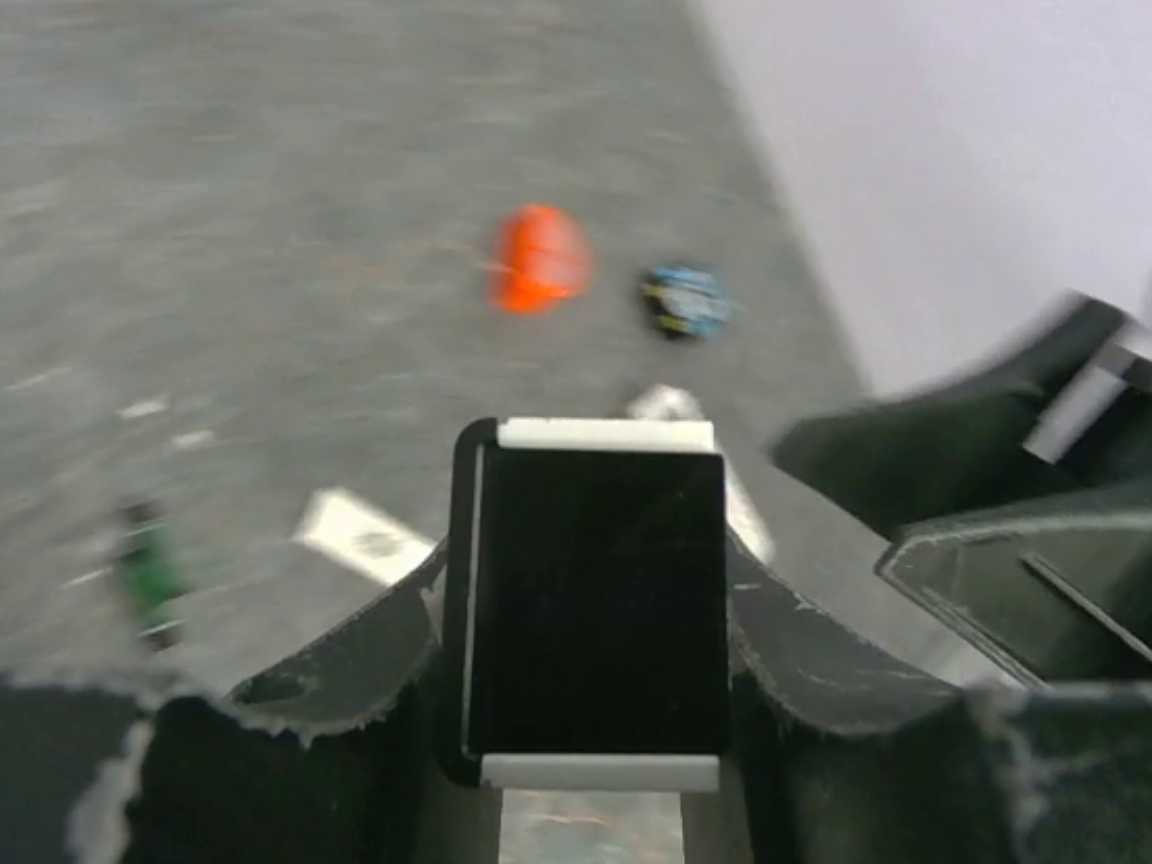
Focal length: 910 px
Prompt: How wide should I open the fingers to get around the remote in inches?
Response: 0.9

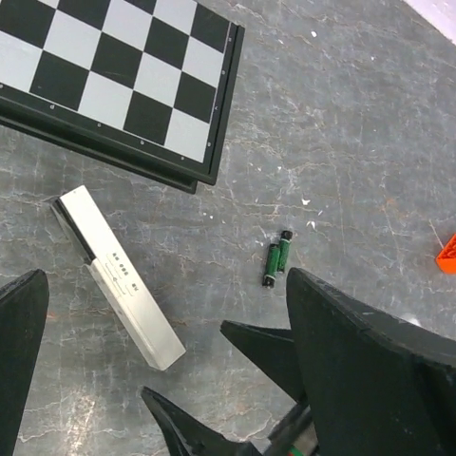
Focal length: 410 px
Prompt: How wide should I open the fingers to get around the remote control in inches?
Response: 1.2

